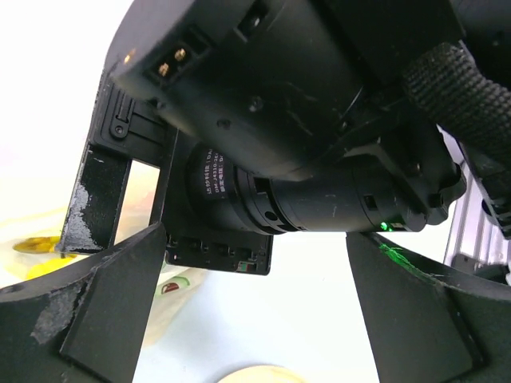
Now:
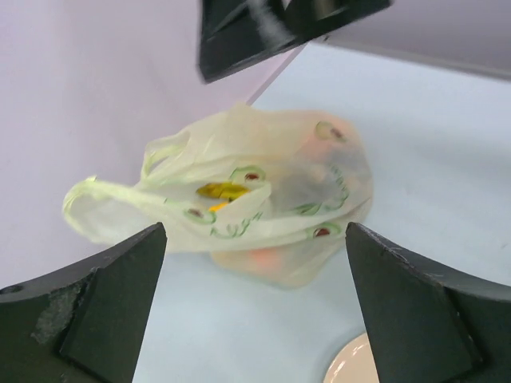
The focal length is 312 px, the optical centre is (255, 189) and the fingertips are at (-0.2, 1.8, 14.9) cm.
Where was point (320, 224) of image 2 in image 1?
[170, 279]
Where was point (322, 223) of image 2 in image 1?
[172, 278]
